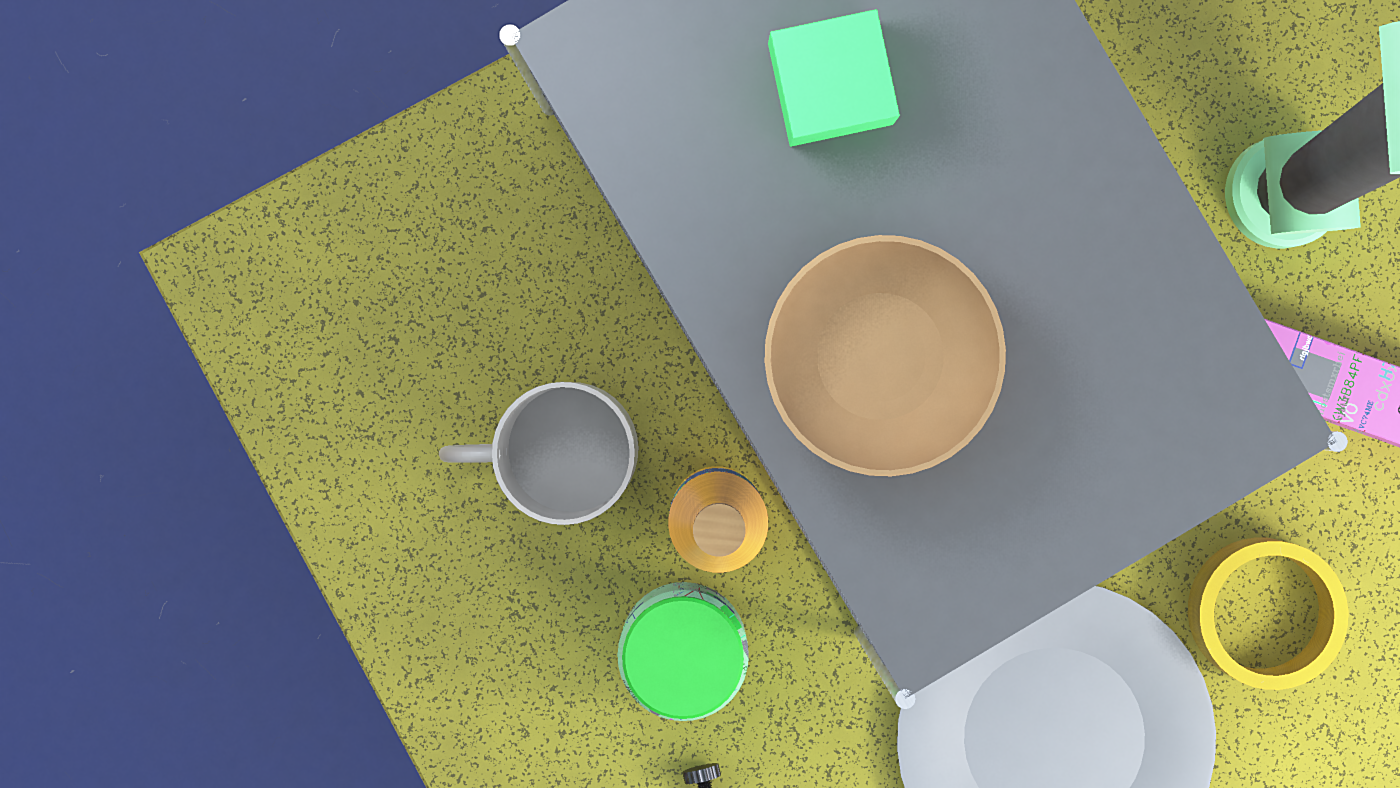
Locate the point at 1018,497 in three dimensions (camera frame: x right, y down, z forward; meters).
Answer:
(0.162, 0.053, 1.547)

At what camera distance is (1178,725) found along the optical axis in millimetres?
1947

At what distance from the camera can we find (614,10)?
154.6 cm

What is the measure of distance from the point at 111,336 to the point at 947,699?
3.278 ft

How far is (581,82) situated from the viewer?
1.546 metres

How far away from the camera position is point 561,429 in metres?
1.954

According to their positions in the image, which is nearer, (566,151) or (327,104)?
(566,151)

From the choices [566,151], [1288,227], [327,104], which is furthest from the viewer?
[327,104]

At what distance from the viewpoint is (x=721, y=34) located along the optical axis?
1546mm

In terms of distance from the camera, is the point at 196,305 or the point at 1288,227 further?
the point at 196,305

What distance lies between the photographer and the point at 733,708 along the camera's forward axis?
1.958 meters

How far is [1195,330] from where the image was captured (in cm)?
154.6

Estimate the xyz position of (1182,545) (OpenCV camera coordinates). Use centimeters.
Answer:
(31.1, 9.8, 195.8)

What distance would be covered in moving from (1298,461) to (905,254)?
0.752 ft

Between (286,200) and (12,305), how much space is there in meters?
0.766

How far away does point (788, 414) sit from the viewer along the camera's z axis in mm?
1506

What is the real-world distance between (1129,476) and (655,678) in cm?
41.8
